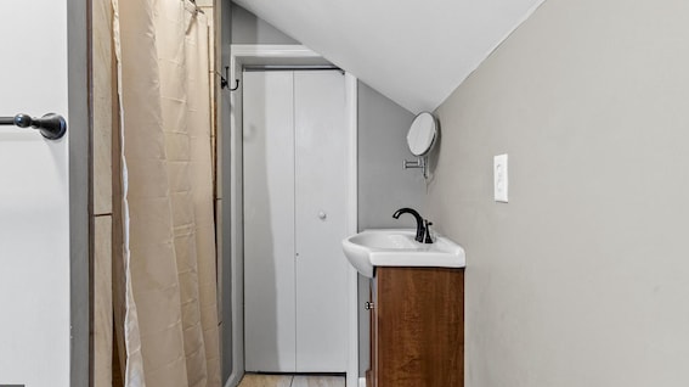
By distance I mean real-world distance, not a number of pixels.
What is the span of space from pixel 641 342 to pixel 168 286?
1367 mm

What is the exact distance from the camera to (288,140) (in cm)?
285

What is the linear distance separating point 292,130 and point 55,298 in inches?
73.7

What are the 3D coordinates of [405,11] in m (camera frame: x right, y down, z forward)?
(0.18, -0.53, 1.35)

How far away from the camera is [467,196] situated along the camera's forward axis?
1.57 meters

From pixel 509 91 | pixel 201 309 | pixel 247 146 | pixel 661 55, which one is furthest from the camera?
pixel 247 146

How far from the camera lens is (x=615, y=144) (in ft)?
2.02

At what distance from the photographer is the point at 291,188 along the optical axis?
9.39 ft

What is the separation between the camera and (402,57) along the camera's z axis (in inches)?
69.3

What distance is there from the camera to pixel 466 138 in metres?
1.60

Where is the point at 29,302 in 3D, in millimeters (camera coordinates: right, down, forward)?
(-768, 265, 1136)

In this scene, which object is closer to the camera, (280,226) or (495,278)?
(495,278)

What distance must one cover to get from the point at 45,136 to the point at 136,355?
2.11 ft

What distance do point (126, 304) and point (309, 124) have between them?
68.9 inches

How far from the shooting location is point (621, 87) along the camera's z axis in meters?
0.60

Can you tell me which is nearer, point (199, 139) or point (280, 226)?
point (199, 139)

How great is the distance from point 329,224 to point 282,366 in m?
0.94

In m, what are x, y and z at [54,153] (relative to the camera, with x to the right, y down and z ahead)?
(-0.71, -0.10, 1.13)

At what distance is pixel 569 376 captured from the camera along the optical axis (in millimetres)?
775

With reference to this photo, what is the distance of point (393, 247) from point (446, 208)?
0.53 m

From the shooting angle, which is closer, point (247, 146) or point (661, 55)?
point (661, 55)

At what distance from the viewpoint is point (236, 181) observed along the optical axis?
271 centimetres

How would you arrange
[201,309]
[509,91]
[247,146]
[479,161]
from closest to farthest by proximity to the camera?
[509,91] < [479,161] < [201,309] < [247,146]
